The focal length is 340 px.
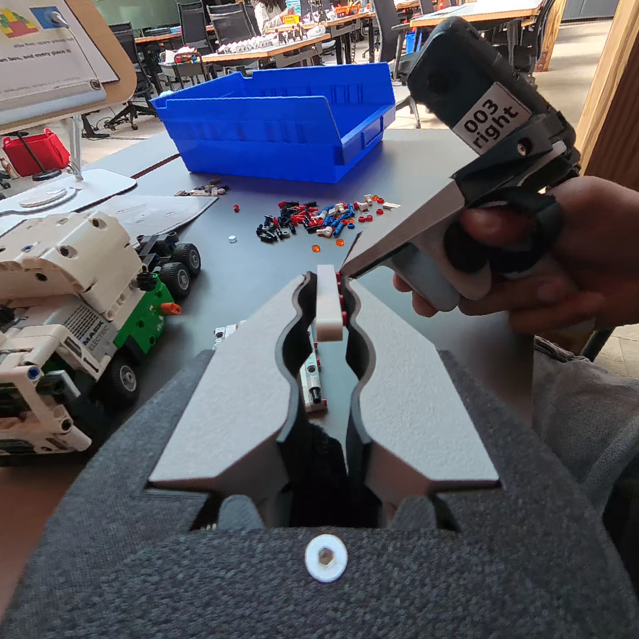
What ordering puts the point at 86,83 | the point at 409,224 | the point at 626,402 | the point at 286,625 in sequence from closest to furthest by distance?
the point at 286,625 → the point at 409,224 → the point at 626,402 → the point at 86,83

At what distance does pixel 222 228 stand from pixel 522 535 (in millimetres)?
402

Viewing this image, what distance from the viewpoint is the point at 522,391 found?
198 millimetres

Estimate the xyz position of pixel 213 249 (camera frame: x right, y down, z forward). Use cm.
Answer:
(-11.0, -7.4, 36.7)

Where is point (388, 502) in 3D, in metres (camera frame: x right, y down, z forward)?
(0.016, 0.041, 0.076)

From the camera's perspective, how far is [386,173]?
462mm

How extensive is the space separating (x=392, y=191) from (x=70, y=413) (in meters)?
0.381

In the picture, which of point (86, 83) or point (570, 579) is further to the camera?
point (86, 83)

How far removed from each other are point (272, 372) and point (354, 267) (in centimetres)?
7.8

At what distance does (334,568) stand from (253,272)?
29.4 cm

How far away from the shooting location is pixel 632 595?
0.048m

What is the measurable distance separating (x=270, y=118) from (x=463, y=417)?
0.451 meters

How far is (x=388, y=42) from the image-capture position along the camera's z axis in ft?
8.825

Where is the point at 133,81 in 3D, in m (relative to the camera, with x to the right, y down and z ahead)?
(-0.257, -0.332, 0.488)

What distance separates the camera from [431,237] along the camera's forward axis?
0.159m

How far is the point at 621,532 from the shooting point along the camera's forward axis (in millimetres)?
222

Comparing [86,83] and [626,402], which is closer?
[626,402]

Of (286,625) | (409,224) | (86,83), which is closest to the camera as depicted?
(286,625)

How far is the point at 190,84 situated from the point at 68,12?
3.639 metres

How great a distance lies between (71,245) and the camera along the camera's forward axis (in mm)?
196

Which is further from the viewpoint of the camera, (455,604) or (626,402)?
(626,402)

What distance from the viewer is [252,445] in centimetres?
7.0

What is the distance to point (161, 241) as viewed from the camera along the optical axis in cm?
32.2
